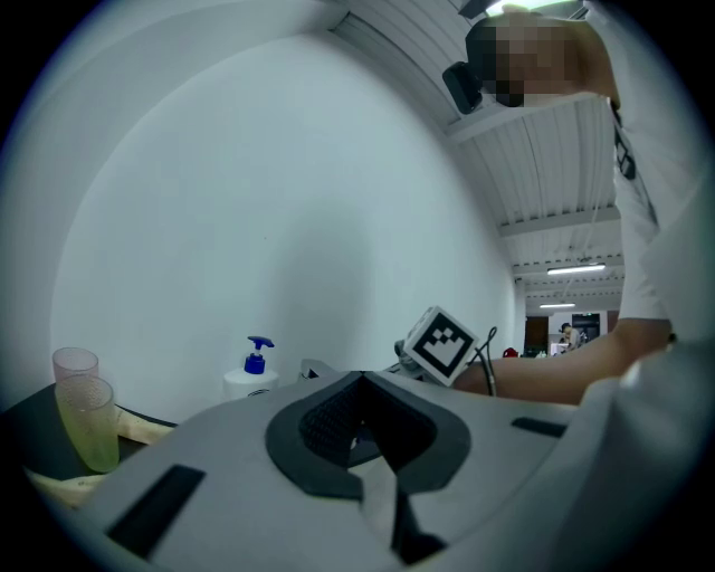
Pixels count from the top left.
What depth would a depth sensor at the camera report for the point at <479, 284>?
42.6 in
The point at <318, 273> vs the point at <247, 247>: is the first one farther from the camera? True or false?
true
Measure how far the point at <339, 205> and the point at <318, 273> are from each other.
7.4 in
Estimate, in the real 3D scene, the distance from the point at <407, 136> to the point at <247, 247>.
35.0 in
